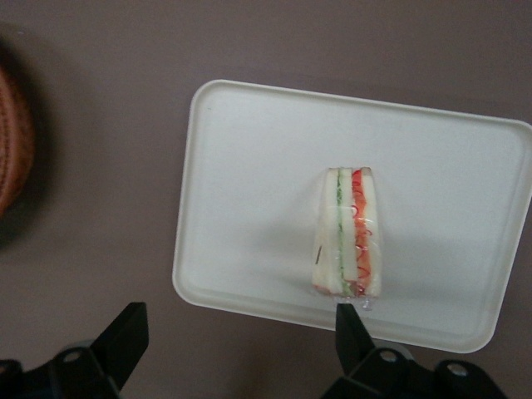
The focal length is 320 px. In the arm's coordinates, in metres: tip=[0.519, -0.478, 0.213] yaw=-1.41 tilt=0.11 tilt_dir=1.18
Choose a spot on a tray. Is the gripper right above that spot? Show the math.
Tray: pixel (453, 170)
Going straight down, the gripper lands at: (274, 229)
Offset right in the picture ≈ 0.194 m
Offset up in the picture ≈ 0.066 m
Picture right, in the arm's axes = (cos(yaw), sin(yaw)) = (cos(-1.41), sin(-1.41)) = (0.160, -0.987)
Picture up, in the arm's axes = (-sin(yaw), cos(yaw)) = (0.987, 0.160)
Move = offset right * picture right + offset up * picture up = 0.194 * (0.160, -0.987) + 0.066 * (0.987, 0.160) = (0.096, -0.181) m
Target = tip + move = (0.519, -0.478) + (0.096, -0.181) = (0.615, -0.659) m
Length of the move = sqrt(0.096^2 + (-0.181)^2) = 0.205 m
Lined up (within 0.02 m)? 0.205 >= 0.02, so no
